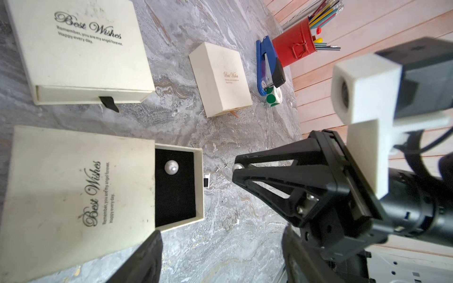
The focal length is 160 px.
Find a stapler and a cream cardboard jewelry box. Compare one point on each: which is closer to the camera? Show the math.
Stapler: pixel (269, 68), depth ~ 38.8 cm
Cream cardboard jewelry box: pixel (85, 182), depth ~ 10.3 cm
Compare the depths: 10.3 < 38.8
Closer: cream cardboard jewelry box
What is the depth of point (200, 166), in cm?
18.3
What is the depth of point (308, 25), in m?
0.424
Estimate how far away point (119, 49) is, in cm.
13.1
